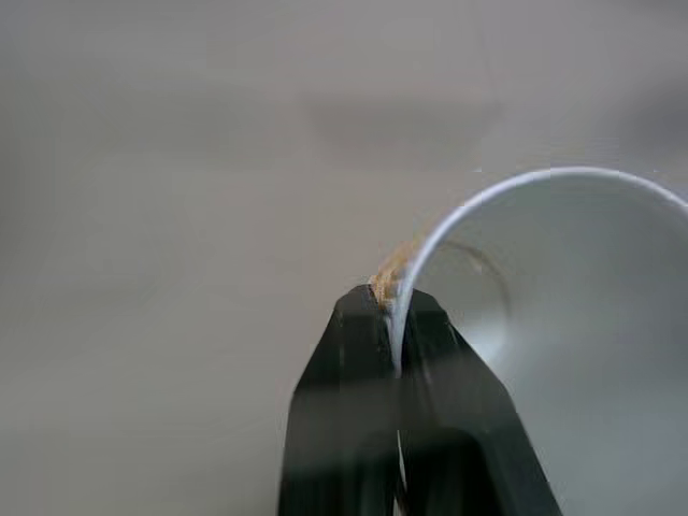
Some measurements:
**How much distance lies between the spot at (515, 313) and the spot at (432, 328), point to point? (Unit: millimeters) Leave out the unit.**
88

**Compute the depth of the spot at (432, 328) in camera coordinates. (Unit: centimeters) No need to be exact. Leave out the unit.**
7

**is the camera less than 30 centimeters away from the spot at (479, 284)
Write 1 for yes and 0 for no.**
1

